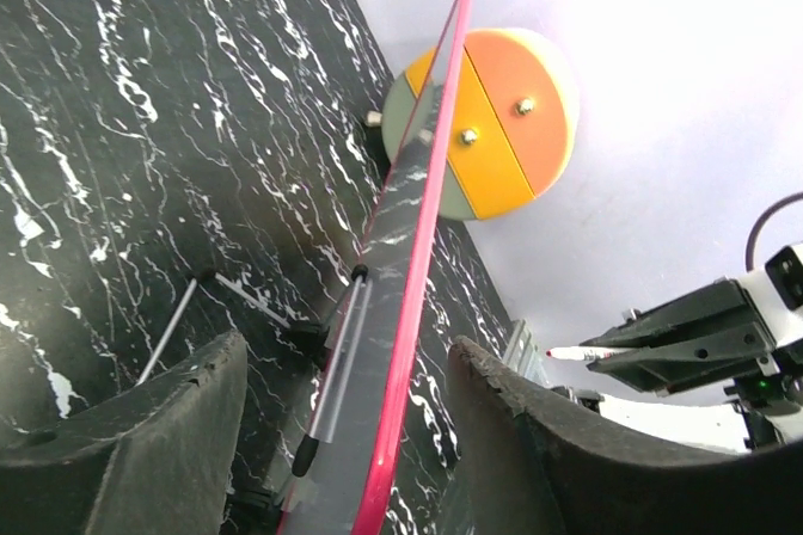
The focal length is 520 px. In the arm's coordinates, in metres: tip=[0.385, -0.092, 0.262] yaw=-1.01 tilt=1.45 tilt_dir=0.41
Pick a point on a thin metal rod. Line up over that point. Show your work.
Thin metal rod: pixel (188, 295)
Spot straight below the gripper: (5, 446)
Offset right in the picture ≈ 0.095 m
Offset up in the picture ≈ 0.131 m
Picture right, in the arm's axes = (cos(yaw), sin(yaw)) = (cos(-1.01), sin(-1.01)) = (0.532, -0.847)
Picture up, in the arm's axes = (-sin(yaw), cos(yaw)) = (0.847, 0.532)
Move = offset right × picture right + offset up × picture up = 0.095 × (0.532, -0.847) + 0.131 × (0.847, 0.532) = (0.161, -0.011) m
New position = tip + move = (0.385, -0.092) + (0.161, -0.011) = (0.546, -0.103) m
Length of the move = √(0.161² + (-0.011)²) = 0.161 m
Lined up before the move (within 0.02 m)? 0.161 ≥ 0.02, so no
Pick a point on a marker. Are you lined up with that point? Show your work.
Marker: pixel (568, 352)
Spot straight below the gripper: (5, 446)
Offset right in the picture ≈ 0.270 m
Offset up in the picture ≈ 0.078 m
Picture right, in the arm's axes = (cos(yaw), sin(yaw)) = (cos(-1.01), sin(-1.01)) = (0.532, -0.847)
Picture up, in the arm's axes = (-sin(yaw), cos(yaw)) = (0.847, 0.532)
Move = offset right × picture right + offset up × picture up = 0.270 × (0.532, -0.847) + 0.078 × (0.847, 0.532) = (0.210, -0.187) m
New position = tip + move = (0.385, -0.092) + (0.210, -0.187) = (0.595, -0.279) m
Length of the move = √(0.210² + (-0.187)²) = 0.281 m
Lined up (within 0.02 m)? 0.281 ≥ 0.02, so no
